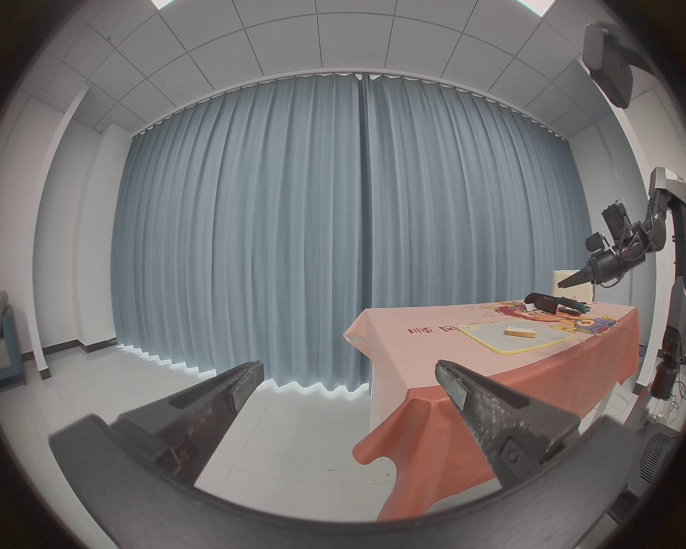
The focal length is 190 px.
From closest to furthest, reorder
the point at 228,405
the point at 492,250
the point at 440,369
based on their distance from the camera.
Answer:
1. the point at 228,405
2. the point at 440,369
3. the point at 492,250

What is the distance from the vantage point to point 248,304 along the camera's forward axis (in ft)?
4.200

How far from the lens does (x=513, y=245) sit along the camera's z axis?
1.233 m

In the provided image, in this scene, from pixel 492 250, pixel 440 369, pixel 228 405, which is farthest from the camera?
pixel 492 250

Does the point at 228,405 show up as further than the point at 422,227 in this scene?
No

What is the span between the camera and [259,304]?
1.304 m

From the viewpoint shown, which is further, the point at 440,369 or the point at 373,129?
the point at 373,129

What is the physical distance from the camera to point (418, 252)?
1297 millimetres

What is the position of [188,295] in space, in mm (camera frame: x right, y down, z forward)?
(-1285, 185, 1277)

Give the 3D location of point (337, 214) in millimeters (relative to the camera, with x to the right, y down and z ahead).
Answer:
(-30, -409, 1266)

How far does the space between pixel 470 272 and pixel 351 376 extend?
1.173m

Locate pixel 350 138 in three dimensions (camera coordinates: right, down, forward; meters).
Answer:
(0.067, -1.056, 1.264)

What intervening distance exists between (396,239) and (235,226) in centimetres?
120.5

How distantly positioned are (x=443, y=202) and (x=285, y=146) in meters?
1.304

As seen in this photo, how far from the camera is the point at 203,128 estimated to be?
50.60 inches

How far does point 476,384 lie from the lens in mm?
62

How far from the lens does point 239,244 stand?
129.3 cm

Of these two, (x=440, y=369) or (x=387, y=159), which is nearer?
(x=440, y=369)

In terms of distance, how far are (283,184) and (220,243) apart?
2.211 feet

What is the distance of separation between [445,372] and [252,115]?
2126 millimetres

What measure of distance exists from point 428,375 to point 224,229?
1567 mm

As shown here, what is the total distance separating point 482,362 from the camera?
0.821 feet

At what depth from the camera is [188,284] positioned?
4.211 ft
